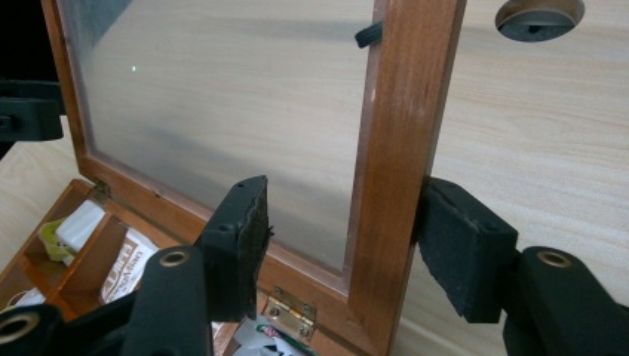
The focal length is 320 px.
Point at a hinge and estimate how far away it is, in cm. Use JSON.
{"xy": [290, 313], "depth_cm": 13.8}
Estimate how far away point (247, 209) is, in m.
0.082
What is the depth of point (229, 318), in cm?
7.4
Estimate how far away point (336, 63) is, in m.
0.249
